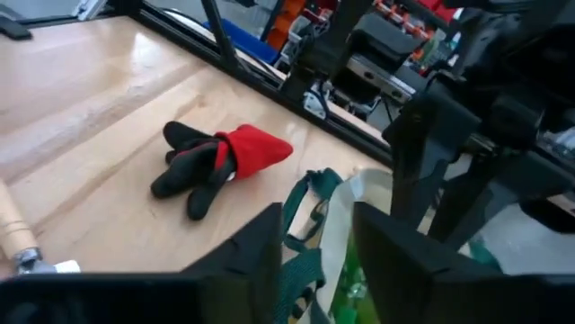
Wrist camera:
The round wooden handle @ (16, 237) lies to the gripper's left.
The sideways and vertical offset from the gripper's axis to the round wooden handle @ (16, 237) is 20.5 cm to the left and 6.5 cm down.
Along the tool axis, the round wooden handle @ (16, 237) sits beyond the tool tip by 7.8 cm.
